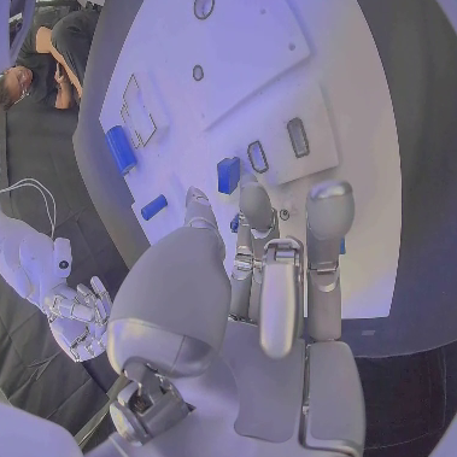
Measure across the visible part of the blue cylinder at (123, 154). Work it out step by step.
Actual size: about 6.5 cm
Endpoints: (112, 128), (130, 169)
Size in pixels = sqrt((130 - 112)^2 + (169 - 128)^2) = 45 px
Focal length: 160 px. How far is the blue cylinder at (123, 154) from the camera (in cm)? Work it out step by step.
Depth = focal length * actual size / size in pixels = 160 * 6.5 / 45 = 23.1 cm
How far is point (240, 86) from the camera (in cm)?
11.7
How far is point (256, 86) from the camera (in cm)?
11.1
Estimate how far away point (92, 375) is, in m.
0.716
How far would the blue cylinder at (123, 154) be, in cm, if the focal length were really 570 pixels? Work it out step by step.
Depth = focal length * actual size / size in pixels = 570 * 6.5 / 45 = 82.3 cm
